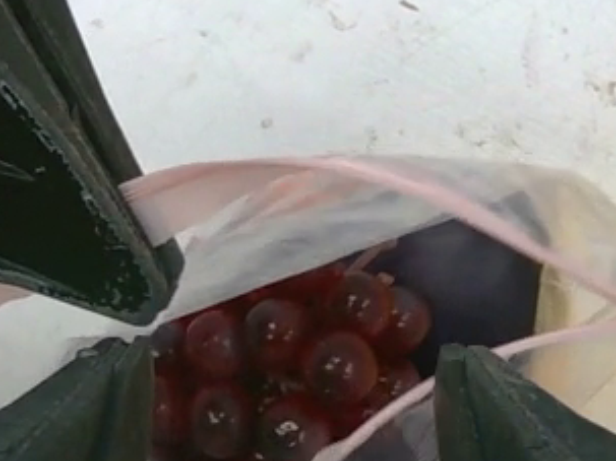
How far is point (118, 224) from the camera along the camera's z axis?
16.8 centimetres

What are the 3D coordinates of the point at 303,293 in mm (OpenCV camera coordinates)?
(-1, 18, 247)

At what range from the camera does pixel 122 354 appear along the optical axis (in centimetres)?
13.5

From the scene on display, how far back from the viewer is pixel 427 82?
499mm

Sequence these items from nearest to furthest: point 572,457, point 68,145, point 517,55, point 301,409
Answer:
point 572,457 < point 68,145 < point 301,409 < point 517,55

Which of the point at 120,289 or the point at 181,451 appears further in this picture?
the point at 181,451

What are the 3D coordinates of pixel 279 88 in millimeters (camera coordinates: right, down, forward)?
(-16, -82, 514)

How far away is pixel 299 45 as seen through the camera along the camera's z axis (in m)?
0.52

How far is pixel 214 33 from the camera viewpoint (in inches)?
21.10

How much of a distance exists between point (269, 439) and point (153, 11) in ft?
1.25

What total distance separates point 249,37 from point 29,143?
384 mm

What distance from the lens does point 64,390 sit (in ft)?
0.37

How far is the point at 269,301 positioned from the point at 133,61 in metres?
0.33

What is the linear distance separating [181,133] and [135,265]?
350 mm

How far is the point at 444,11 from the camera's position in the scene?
1.691 feet

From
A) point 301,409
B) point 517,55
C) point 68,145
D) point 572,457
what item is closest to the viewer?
point 572,457

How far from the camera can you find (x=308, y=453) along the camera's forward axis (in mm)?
230

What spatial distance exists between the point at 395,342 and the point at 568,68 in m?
0.30

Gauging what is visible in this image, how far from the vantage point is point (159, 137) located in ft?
1.69

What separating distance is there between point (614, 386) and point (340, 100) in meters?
0.21

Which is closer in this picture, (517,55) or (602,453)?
(602,453)

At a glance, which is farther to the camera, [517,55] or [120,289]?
[517,55]

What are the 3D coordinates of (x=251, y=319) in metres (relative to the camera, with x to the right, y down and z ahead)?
(-0.016, 0.025, 0.244)
